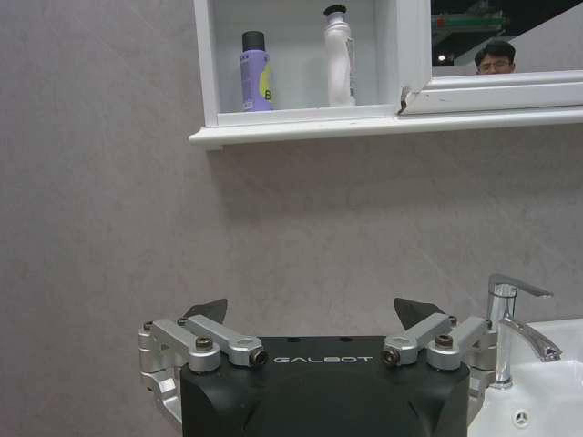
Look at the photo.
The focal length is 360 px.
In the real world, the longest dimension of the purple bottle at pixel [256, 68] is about 11.6 centimeters.
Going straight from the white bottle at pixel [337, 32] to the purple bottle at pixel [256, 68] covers 12.7 centimeters.
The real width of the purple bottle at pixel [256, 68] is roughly 4.3 centimeters.
